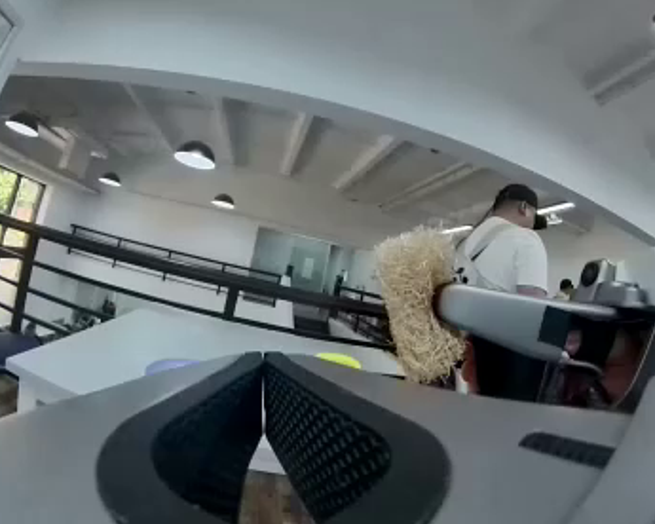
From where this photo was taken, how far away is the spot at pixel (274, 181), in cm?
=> The depth is 740.6cm.
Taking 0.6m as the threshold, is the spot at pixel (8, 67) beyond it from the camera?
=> yes
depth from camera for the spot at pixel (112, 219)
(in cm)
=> It's 636.8cm away.
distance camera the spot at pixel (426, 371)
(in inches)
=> The depth is 7.5in.
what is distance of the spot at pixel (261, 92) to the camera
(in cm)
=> Approximately 166.3cm.
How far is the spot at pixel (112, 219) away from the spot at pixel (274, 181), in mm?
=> It comes to 4676mm.
